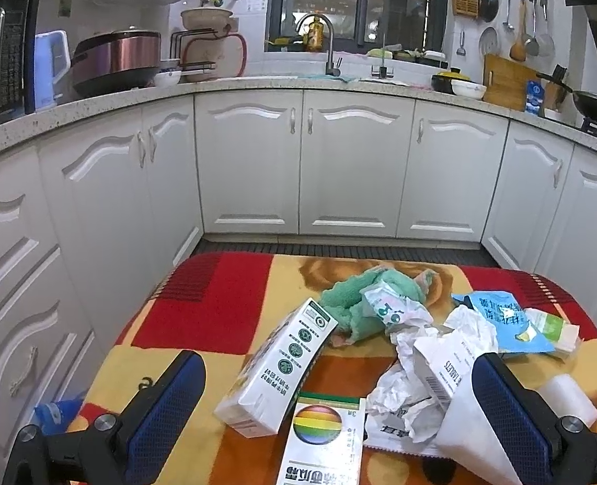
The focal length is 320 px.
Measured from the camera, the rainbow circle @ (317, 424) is 7.6 inches away.
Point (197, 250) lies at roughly 57.0 inches from the camera.
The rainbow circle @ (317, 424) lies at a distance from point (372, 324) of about 4.6 inches.
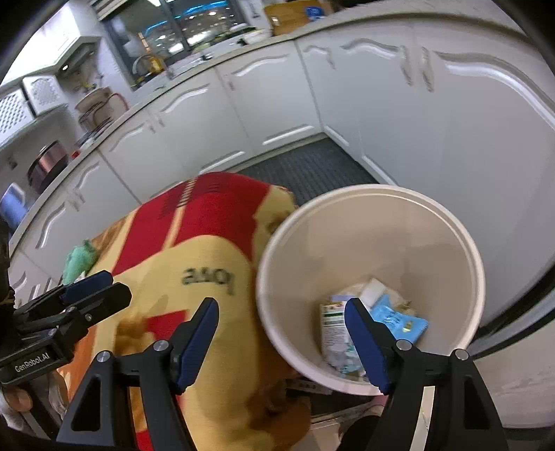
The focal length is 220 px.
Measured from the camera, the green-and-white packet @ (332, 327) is 13.4 inches away.
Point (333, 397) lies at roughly 16.7 inches from the camera.
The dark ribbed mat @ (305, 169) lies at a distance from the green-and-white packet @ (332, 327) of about 38.1 inches.
